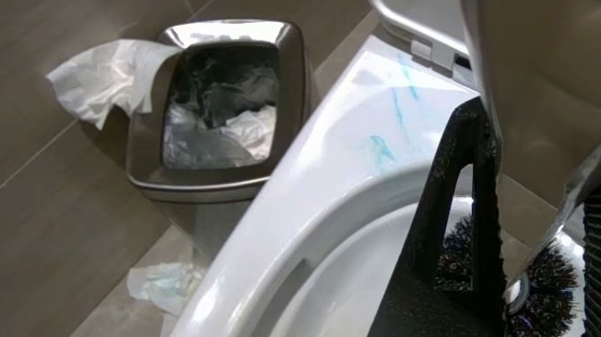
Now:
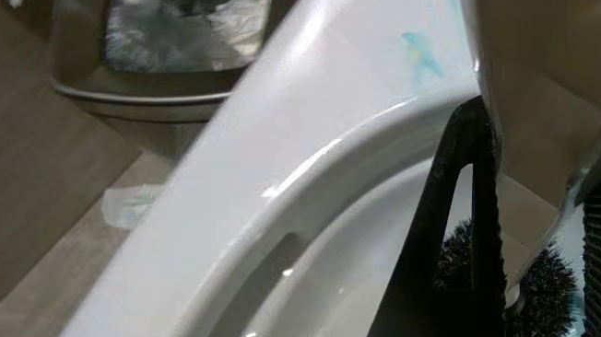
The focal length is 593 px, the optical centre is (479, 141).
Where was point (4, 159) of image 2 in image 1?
[63, 243]
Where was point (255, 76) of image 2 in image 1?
[285, 165]
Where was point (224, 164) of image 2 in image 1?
[269, 215]
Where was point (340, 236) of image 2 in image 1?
[335, 262]
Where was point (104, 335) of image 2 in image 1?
[206, 313]
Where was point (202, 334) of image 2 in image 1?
[259, 314]
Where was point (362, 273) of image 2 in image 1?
[348, 289]
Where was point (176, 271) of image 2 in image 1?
[245, 275]
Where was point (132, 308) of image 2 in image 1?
[221, 297]
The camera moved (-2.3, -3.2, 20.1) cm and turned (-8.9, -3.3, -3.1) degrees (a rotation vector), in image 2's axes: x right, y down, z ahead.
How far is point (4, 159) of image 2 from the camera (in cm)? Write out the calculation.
In image 1: (63, 243)
Lens distortion: too large to triangulate
Depth ≈ 54.4 cm
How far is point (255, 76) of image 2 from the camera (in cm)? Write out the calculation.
In image 1: (285, 165)
Lens distortion: small
With the camera's turn undone = (285, 165) rotated by (8.9, 3.3, 3.1) degrees = (322, 63)
Parallax in x = 322 − 255 = 67 px
Pixels from centre = 322 − 479 = -157 px
Depth = (focal length × move right − pixels from centre × move ahead) / parallax = (593 × (-2.3) − (-157) × 20.1) / 67 = (-1363.9 − (-3155.7)) / 67 = 1791.8 / 67 = 26.7 cm
